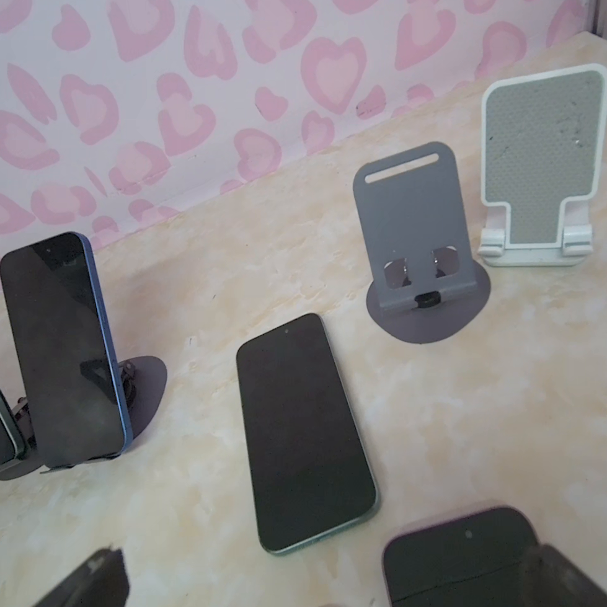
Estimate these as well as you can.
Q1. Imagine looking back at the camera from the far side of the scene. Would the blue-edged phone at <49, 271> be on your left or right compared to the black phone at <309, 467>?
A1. right

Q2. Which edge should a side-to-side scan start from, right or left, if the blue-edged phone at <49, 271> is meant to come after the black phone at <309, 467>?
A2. right

